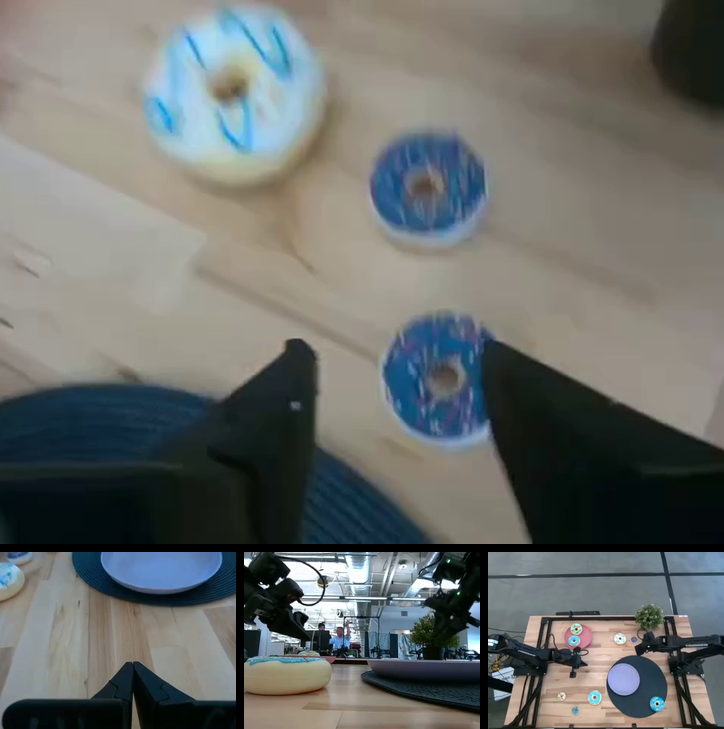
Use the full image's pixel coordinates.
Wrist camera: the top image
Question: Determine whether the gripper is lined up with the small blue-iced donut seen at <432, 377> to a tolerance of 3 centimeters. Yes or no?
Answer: no

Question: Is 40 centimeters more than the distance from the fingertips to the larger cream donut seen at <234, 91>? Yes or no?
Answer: yes

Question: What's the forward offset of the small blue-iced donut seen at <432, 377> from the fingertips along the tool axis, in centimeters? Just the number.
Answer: 6.6

